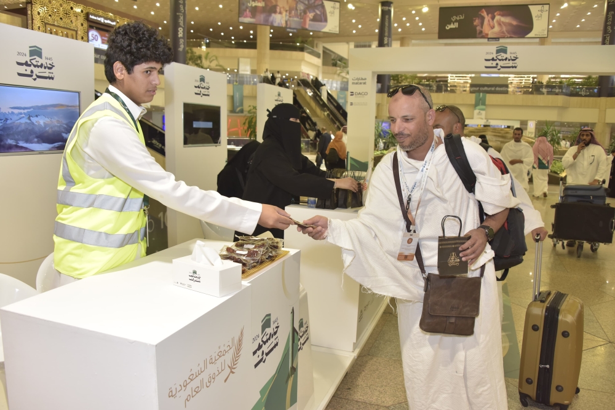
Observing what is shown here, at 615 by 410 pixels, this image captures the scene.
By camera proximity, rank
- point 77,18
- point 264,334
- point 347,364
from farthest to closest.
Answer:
point 77,18 > point 347,364 > point 264,334

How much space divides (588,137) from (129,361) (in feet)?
29.9

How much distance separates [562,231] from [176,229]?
4.93 m

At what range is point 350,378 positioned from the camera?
3164 mm

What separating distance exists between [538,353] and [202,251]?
2287 mm

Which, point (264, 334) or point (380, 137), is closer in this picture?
point (264, 334)

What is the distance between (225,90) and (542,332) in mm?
4979

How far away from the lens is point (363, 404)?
2848mm

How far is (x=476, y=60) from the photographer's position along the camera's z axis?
297 inches

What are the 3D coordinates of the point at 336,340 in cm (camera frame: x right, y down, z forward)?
(21, 99, 343)

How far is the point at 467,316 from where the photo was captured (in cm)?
205

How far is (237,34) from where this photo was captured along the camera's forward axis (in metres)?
28.3

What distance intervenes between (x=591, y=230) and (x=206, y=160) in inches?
199

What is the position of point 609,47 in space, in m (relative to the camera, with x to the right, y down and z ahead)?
(4.66, -2.42, 7.28)

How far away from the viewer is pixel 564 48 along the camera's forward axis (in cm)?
728

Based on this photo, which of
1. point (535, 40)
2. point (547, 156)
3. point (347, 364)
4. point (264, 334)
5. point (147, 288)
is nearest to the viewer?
point (147, 288)

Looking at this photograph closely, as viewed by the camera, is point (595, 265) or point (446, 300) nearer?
point (446, 300)

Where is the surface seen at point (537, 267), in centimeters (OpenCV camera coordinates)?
(148, 40, 304)

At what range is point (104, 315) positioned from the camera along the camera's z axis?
134cm

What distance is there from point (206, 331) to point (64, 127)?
324cm

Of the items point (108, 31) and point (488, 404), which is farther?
point (108, 31)

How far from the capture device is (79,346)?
4.17 feet

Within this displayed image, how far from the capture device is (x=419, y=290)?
217 centimetres
